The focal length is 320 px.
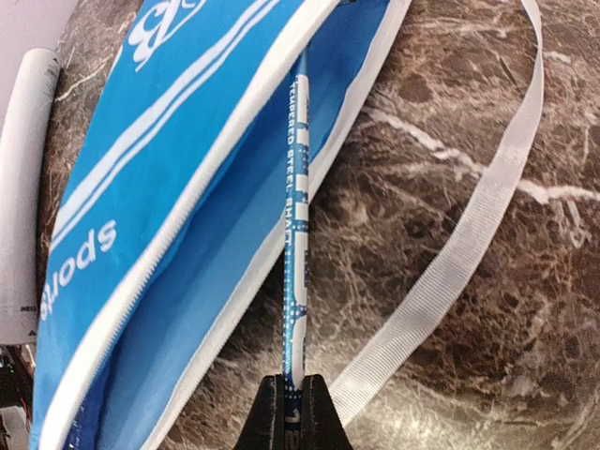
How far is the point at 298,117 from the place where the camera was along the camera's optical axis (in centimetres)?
9.5

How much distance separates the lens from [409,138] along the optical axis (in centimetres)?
13.9

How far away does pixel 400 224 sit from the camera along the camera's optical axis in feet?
0.448

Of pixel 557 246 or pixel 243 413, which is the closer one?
pixel 557 246

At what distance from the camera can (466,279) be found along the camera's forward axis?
0.397 feet

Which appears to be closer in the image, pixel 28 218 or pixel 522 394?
pixel 522 394

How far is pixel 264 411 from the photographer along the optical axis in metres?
0.068

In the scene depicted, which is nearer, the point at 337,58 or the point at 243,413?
the point at 337,58

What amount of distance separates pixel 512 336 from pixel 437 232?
0.058m

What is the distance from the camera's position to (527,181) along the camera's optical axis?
0.370ft

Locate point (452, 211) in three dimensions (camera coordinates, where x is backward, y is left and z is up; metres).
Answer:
(-0.127, -0.069, 0.006)

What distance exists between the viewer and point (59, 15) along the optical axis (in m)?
0.428

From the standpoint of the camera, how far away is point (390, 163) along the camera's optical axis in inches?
5.58

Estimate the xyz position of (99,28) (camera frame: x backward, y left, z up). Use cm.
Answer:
(-31.6, 25.3, 26.0)

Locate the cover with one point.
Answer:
(187, 169)

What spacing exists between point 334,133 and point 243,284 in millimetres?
76

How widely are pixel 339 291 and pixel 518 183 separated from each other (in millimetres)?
95

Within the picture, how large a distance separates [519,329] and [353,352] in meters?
0.076
